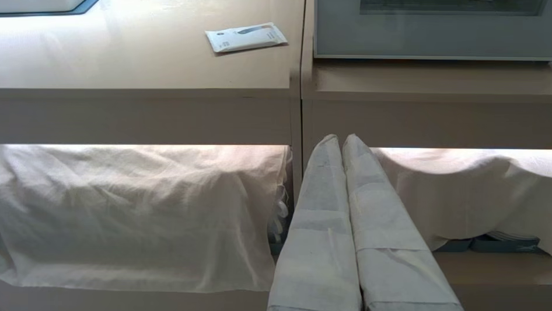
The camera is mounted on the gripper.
Question: Estimate the real-world distance between the spot at pixel <27, 41> and the spot at pixel <142, 135>. Measure in cm. Digits only.
Answer: 29.1

Question: Tell me the distance from the camera to the spot at pixel <59, 52>. Measure in cm. Digits only.
Answer: 65.1

Question: What's the front-to-back distance from the spot at pixel <142, 135> to the spot at pixel <462, 202>, relative to the camera? Measure in cm. Digits only.
Answer: 17.7

Question: Estimate the camera's range to the spot at pixel <428, 208>. Measure in cm. Digits only.
Answer: 78.8

Question: how far away is the spot at pixel <535, 210> from the camera in this shot
Measure in cm. Digits only.
Answer: 75.7

Question: the depth at the spot at pixel <27, 41>? Measure in cm. Digits only.
Answer: 69.3

Question: At what distance from the camera does the spot at pixel <550, 223> appear? Measure in cm. Digits only.
Answer: 75.9

